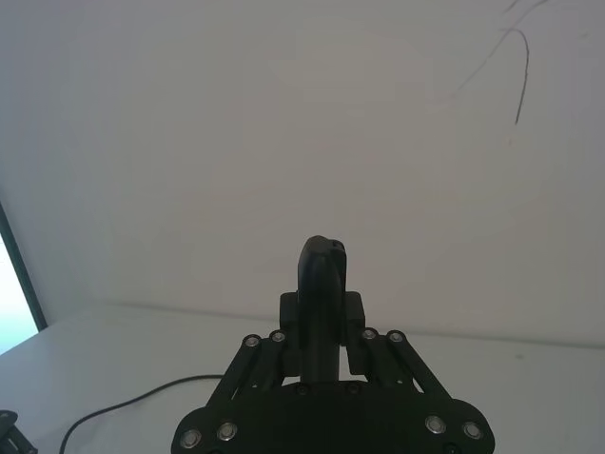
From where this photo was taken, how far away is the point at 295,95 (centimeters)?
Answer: About 52.8 centimeters.
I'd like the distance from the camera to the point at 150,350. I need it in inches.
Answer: About 24.6 inches from the camera.
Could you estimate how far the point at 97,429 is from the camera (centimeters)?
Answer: Approximately 47.3 centimeters.
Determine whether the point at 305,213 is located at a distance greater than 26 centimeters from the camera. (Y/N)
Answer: Y
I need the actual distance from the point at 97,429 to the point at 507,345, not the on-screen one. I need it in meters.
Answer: That's roughly 0.559 meters.
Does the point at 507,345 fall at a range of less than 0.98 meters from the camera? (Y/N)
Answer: Y
